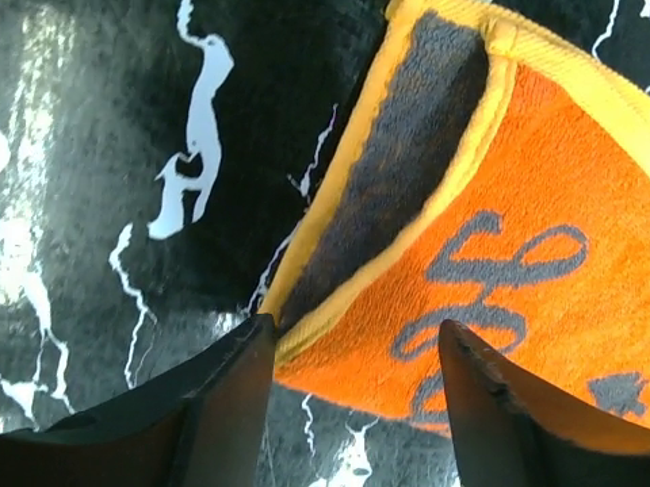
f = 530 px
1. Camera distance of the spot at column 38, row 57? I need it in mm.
about 120 millimeters
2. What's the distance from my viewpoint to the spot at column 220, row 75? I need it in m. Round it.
about 0.13 meters
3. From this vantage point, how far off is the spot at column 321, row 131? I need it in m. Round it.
about 0.14 meters
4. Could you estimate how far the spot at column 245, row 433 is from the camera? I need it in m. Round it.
about 0.11 meters
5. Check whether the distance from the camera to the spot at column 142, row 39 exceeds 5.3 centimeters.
yes
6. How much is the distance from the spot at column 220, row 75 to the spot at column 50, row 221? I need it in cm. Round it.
about 6 centimeters
